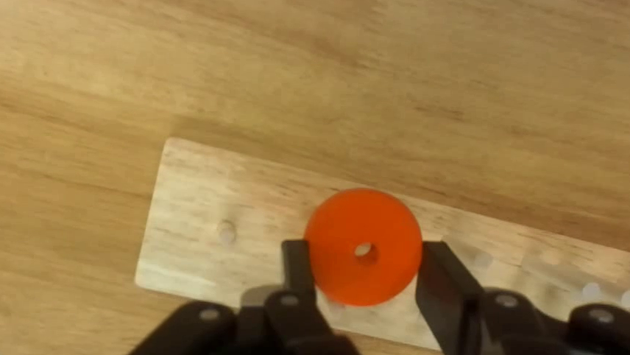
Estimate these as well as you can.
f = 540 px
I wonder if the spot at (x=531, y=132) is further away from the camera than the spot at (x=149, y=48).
yes
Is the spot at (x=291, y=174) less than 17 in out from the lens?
yes
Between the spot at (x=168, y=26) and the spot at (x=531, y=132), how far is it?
5.5 in
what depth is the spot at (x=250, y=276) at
7.8 in
